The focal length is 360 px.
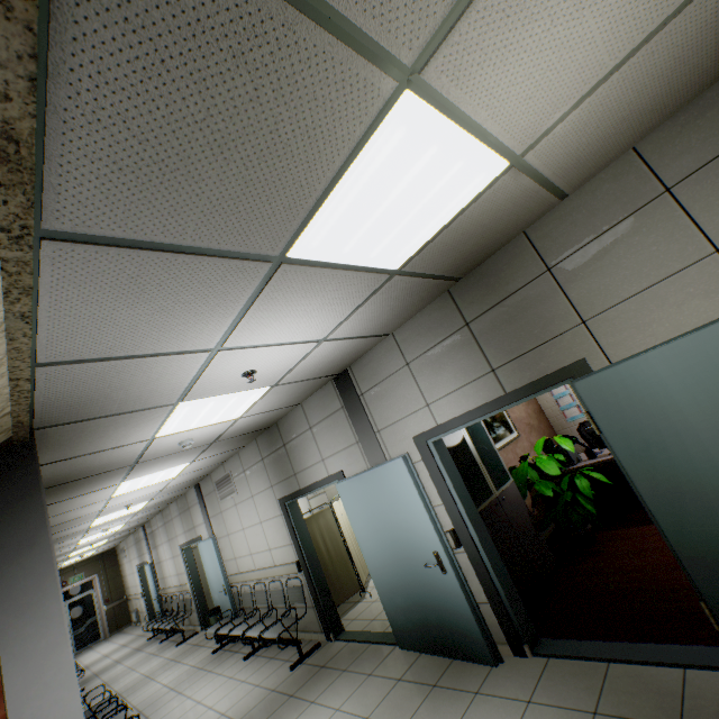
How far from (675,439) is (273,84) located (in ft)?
9.63

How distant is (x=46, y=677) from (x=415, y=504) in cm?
293

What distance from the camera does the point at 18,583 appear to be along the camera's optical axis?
2.14m

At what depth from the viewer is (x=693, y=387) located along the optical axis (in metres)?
2.21

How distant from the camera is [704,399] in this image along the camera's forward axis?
2186 millimetres

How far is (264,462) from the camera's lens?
246 inches

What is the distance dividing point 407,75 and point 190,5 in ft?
2.38

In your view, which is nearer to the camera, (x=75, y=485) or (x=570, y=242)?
(x=570, y=242)

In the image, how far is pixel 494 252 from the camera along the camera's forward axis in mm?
3068

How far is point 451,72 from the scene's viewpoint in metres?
1.32

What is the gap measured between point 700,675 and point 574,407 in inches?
214

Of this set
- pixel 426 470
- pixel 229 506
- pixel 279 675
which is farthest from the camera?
pixel 229 506

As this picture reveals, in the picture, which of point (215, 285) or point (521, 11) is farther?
point (215, 285)

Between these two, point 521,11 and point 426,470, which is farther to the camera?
point 426,470

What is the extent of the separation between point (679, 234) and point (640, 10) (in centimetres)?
140

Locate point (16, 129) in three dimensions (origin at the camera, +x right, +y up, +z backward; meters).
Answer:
(-0.84, 0.56, -0.88)

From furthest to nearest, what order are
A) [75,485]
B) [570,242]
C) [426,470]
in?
[75,485] → [426,470] → [570,242]

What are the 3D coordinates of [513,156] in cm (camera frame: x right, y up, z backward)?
(85, 111, -197)

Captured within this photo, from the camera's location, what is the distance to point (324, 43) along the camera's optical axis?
41.8 inches

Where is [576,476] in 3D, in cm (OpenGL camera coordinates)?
(285, -154, -472)

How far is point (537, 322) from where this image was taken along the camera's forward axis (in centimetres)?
294

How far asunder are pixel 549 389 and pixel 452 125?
218 cm

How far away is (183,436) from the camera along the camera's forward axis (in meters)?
4.30
